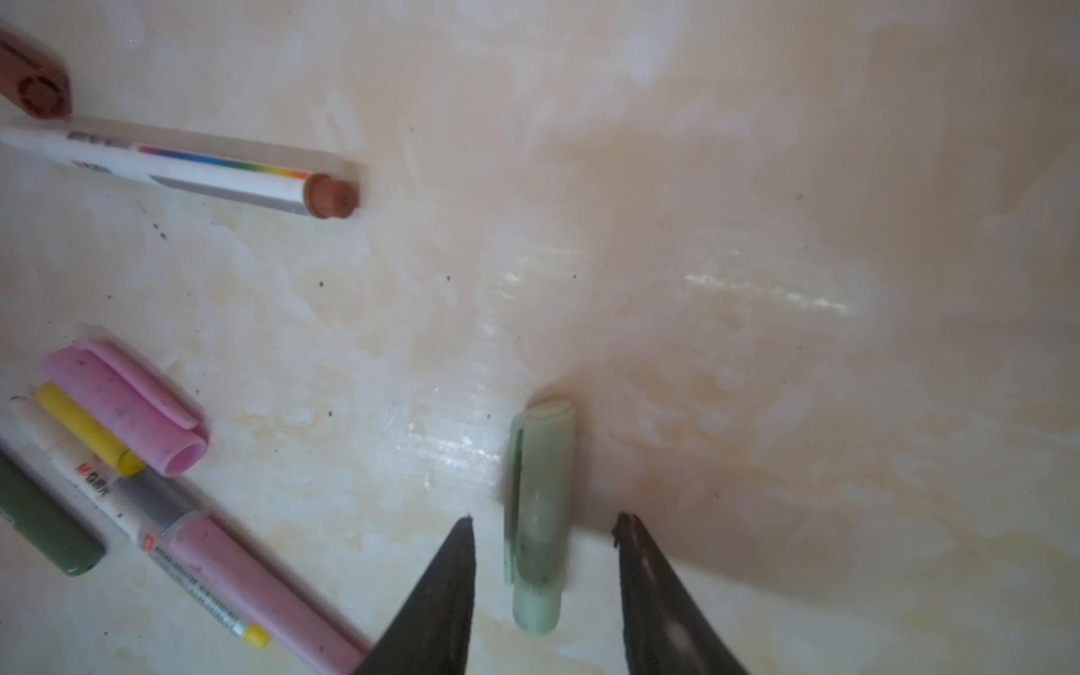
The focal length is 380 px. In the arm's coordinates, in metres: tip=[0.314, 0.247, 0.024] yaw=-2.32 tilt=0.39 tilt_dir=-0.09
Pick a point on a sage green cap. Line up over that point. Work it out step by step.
Sage green cap: at (540, 467)
Spot straight below the gripper: (542, 534)
Error right in the picture ≈ 0.000 m
Error up in the picture ≈ 0.016 m
Picture right, in the arm's axes = (cos(yaw), sin(yaw)) = (cos(-2.32), sin(-2.32)) = (-0.681, -0.732)
Picture up, in the arm's axes = (-sin(yaw), cos(yaw)) = (0.732, -0.681)
Move = error right × picture right + error up × picture up = 0.000 × (-0.681, -0.732) + 0.016 × (0.732, -0.681) = (0.012, -0.011) m
Target = tip + move = (0.314, 0.247) + (0.012, -0.011) = (0.326, 0.236) m
Distance to move = √(0.012² + (-0.011)²) = 0.016 m
Lined up already (within 0.02 m)? 0.016 < 0.02, so yes
